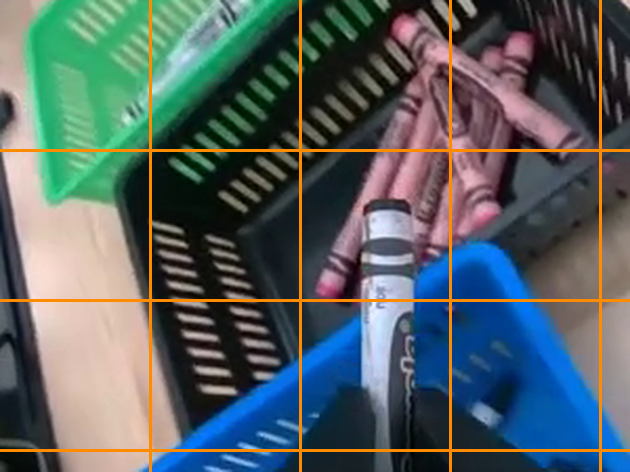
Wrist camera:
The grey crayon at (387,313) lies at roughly eleven centimetres from the camera.
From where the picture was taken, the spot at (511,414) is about eighteen centimetres away.
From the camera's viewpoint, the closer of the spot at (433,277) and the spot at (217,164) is the spot at (433,277).
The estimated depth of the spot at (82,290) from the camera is thirty-three centimetres.
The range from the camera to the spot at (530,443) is eighteen centimetres.
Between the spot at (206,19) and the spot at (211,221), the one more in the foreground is the spot at (211,221).
